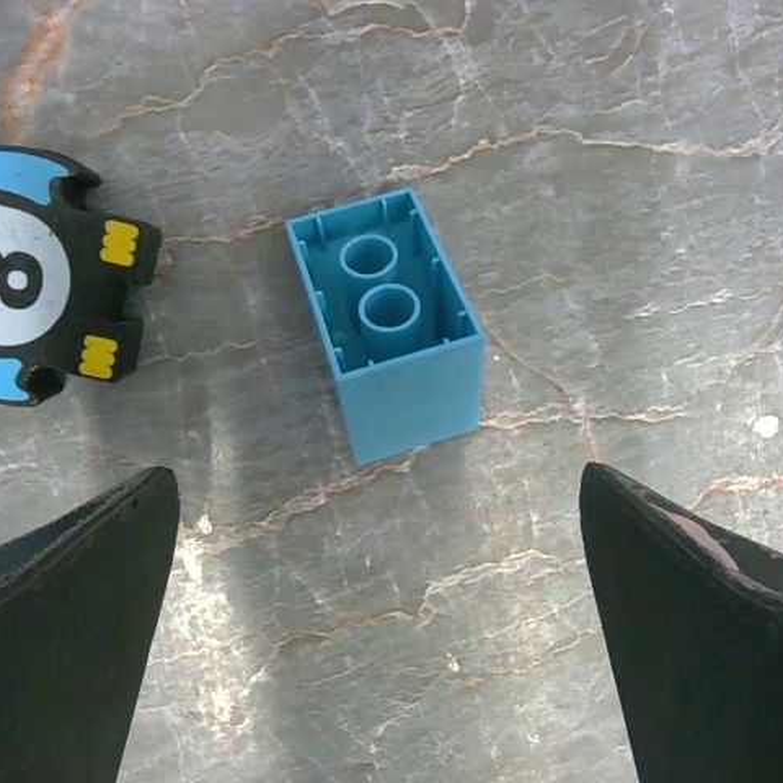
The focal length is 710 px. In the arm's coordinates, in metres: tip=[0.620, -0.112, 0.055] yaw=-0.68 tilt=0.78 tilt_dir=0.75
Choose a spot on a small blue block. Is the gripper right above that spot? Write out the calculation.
Small blue block: pixel (389, 323)
Spot straight below the gripper: (363, 460)
Error right in the image: about 0.005 m
Error up in the image: about 0.034 m
Image right, in the arm's axes = (cos(yaw), sin(yaw)) = (cos(-0.68), sin(-0.68)) = (0.778, -0.629)
Image up, in the arm's axes = (-sin(yaw), cos(yaw)) = (0.629, 0.778)
Move = error right * image right + error up * image up = 0.005 * (0.778, -0.629) + 0.034 * (0.629, 0.778) = (0.025, 0.023) m
New position = tip + move = (0.620, -0.112) + (0.025, 0.023) = (0.645, -0.089) m
Length of the move = sqrt(0.025^2 + 0.023^2) = 0.034 m
Lined up (within 0.02 m)? 0.034 >= 0.02, so no
